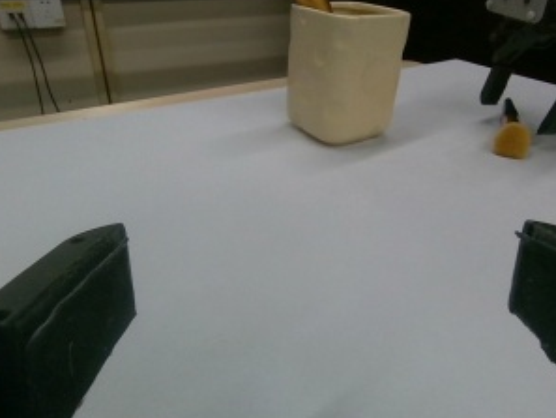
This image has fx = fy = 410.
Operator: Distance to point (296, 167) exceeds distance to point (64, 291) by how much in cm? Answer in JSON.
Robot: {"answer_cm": 26.5}
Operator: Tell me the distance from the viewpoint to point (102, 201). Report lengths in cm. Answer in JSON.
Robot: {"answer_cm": 28.0}
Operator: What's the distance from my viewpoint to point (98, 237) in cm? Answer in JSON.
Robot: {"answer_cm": 8.4}
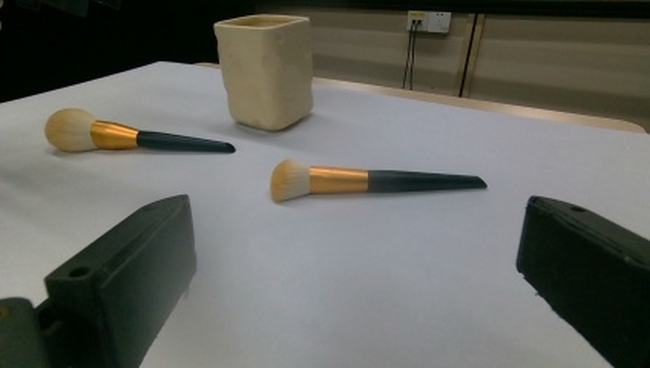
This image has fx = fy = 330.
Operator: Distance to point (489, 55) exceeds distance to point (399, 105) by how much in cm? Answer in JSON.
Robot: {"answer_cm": 88.9}
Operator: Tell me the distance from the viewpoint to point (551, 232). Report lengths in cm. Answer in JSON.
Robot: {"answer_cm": 7.9}
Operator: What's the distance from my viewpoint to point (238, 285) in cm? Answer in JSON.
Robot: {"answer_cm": 19.7}
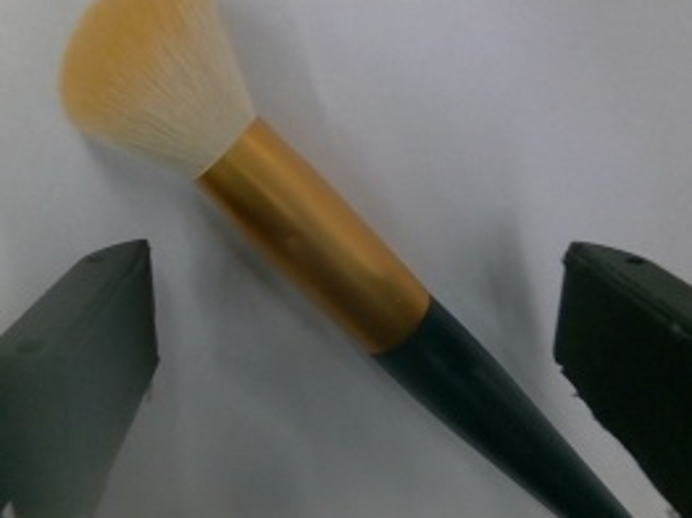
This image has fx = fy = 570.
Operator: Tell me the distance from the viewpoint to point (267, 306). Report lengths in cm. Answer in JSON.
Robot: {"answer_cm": 12.1}
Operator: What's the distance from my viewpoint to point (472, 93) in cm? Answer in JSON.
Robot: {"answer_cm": 11.6}
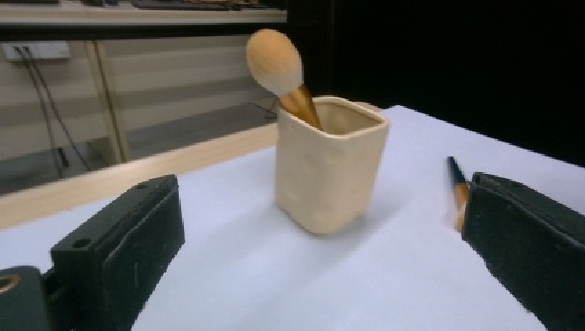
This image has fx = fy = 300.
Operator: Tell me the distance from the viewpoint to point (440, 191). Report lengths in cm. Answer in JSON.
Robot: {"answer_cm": 37.7}
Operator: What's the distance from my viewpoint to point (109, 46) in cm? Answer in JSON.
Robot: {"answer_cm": 115.6}
